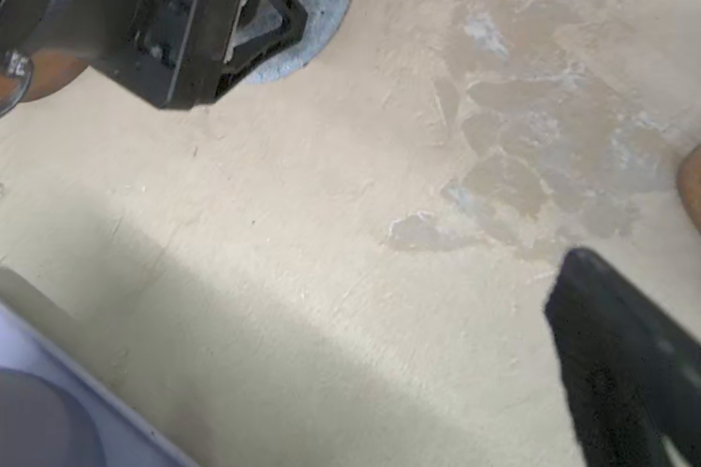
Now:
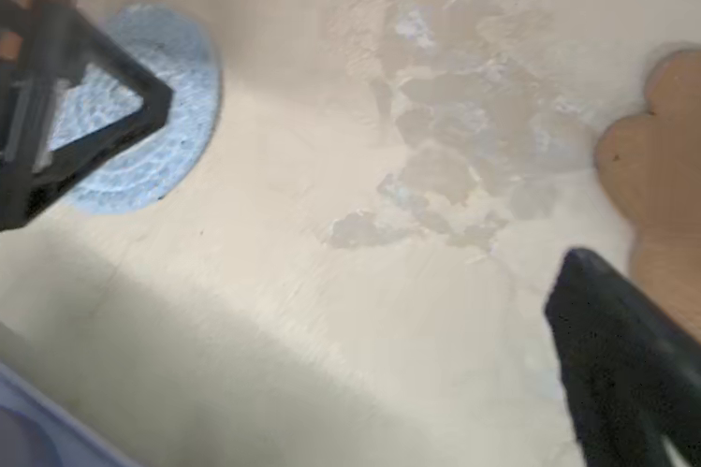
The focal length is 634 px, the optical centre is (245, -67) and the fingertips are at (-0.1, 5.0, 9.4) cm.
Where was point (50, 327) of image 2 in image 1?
[93, 303]
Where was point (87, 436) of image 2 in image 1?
[129, 417]
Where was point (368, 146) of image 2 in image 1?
[432, 148]
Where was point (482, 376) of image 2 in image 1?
[550, 397]
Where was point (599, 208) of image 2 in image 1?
[682, 232]
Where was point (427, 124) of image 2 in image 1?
[495, 130]
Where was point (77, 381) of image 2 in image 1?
[119, 360]
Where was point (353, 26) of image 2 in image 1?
[419, 24]
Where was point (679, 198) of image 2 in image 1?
out of view
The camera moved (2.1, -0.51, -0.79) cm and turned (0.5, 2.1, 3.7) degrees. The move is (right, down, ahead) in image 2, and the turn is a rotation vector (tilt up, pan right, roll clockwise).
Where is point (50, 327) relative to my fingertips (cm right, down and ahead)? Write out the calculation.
In image 1: (93, 303)
Lens distortion: small
With the camera's turn undone = (93, 303) rotated by (-0.5, -2.1, -3.7) degrees = (92, 324)
Parallax in x = 92 − 50 = 42 px
Pixels from centre = 92 − 245 = -153 px
Depth = (focal length × move right − pixels from centre × move ahead) ÷ parallax = (634 × 2.1 − (-153) × (-0.79)) ÷ 42 = (1331.4 − 120.87) ÷ 42 = 1210.53 ÷ 42 = 28.8 cm
Right of the camera ≈ -8.9 cm
Down from the camera ≈ 16.8 cm
From the fingertips = (right, down, depth) − fingertips = (-8.9, 16.8, 28.8) − (-0.1, 5.0, 9.4) = (-8.8, 11.8, 19.4) cm
Between the fingers? no
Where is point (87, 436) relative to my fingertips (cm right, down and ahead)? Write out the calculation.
In image 1: (129, 417)
Lens distortion: small
With the camera's turn undone = (129, 417) rotated by (-0.5, -2.1, -3.7) degrees = (136, 436)
Parallax in x = 136 − 87 = 49 px
Pixels from centre = 136 − 245 = -109 px
Depth = (focal length × move right − pixels from centre × move ahead) ÷ parallax = (634 × 2.1 − (-109) × (-0.79)) ÷ 49 = (1331.4 − 86.11) ÷ 49 = 1245.29 ÷ 49 = 25.4 cm
Right of the camera ≈ -6.3 cm
Down from the camera ≈ 18.9 cm
From the fingertips = (right, down, depth) − fingertips = (-6.3, 18.9, 25.4) − (-0.1, 5.0, 9.4) = (-6.2, 13.9, 16.0) cm
Between the fingers? no
